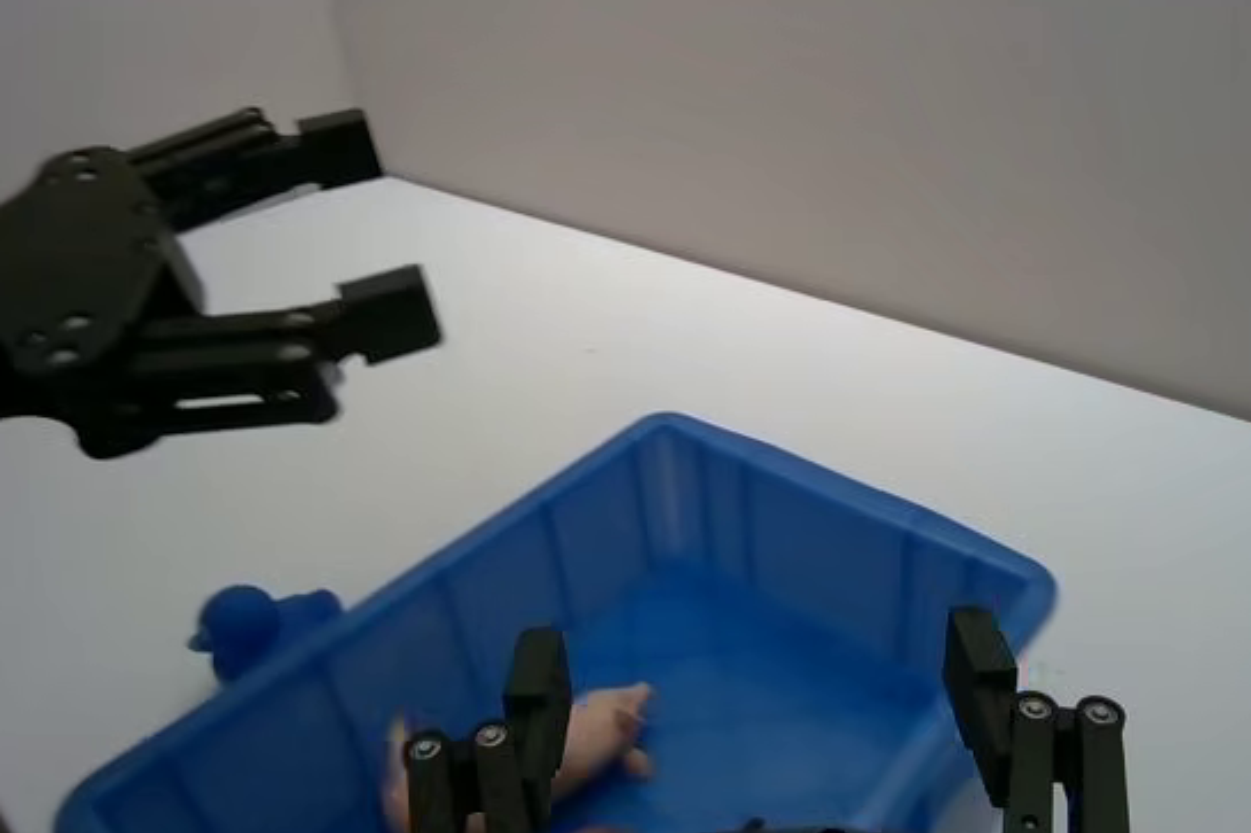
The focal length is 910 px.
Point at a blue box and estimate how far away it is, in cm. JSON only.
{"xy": [705, 565], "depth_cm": 39.3}
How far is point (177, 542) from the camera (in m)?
0.44
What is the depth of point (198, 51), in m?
0.76
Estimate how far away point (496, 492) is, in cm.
45.9
